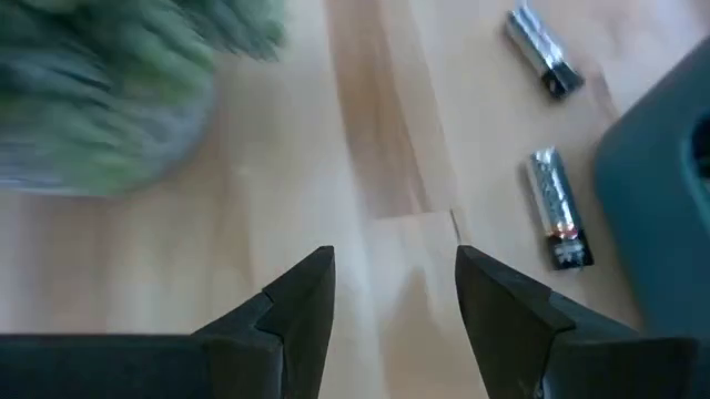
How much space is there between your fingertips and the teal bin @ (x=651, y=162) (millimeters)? 94 millimetres, roughly.
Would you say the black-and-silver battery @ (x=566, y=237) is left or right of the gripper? Right!
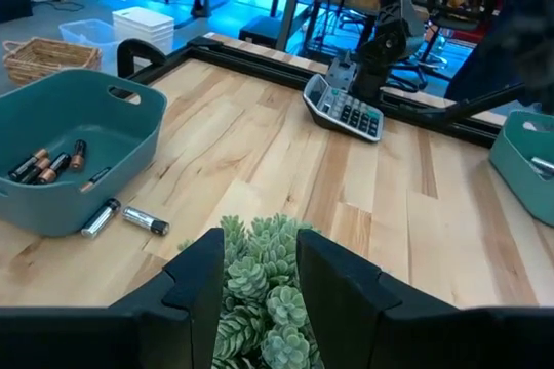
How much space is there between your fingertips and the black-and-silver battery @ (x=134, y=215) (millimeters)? 254 millimetres, roughly.
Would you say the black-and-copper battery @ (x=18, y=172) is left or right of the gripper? Left!
